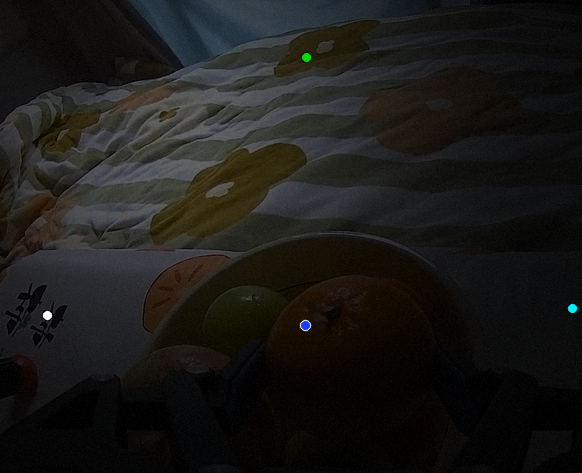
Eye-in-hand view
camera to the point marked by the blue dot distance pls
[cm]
Around 12.5 centimetres.
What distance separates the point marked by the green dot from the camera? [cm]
Around 107.2 centimetres.
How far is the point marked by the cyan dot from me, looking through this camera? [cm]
Around 20.6 centimetres.
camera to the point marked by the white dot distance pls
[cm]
Around 39.2 centimetres.
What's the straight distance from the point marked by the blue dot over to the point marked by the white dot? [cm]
Around 37.4 centimetres.
